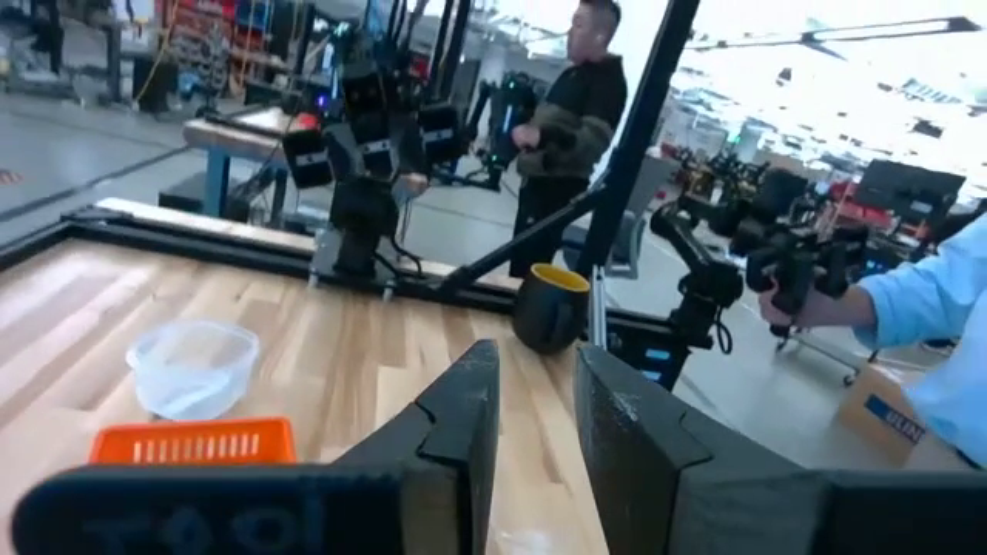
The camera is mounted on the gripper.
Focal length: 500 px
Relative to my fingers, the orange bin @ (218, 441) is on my left.
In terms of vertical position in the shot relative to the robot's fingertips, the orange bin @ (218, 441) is further down.
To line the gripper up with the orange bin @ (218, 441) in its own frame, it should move 20 cm to the left and 16 cm down.
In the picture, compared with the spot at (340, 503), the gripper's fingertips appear higher.
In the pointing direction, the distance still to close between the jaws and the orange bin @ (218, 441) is 18 cm.
